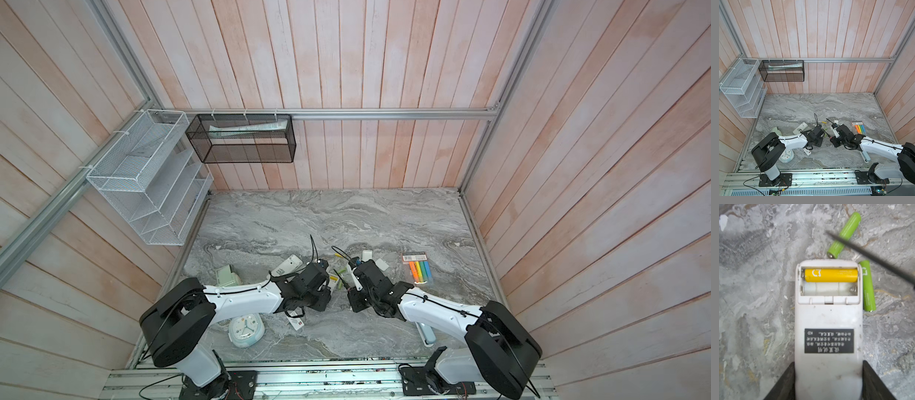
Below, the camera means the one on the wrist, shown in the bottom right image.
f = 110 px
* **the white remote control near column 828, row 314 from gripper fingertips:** 4.6 cm.
